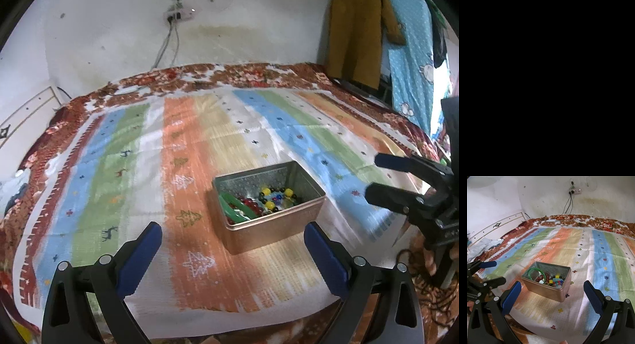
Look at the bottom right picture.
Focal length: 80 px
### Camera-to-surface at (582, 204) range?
I'd say 84.8 centimetres.

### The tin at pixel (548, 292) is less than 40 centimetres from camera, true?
Yes

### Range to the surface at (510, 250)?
That's 57.1 centimetres.

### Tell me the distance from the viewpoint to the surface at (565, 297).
That's 23.0 centimetres.

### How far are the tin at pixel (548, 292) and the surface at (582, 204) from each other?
About 115.9 centimetres, straight-line.

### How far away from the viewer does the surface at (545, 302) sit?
About 22.7 centimetres.

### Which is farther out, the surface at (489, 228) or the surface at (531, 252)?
Probably the surface at (489, 228).

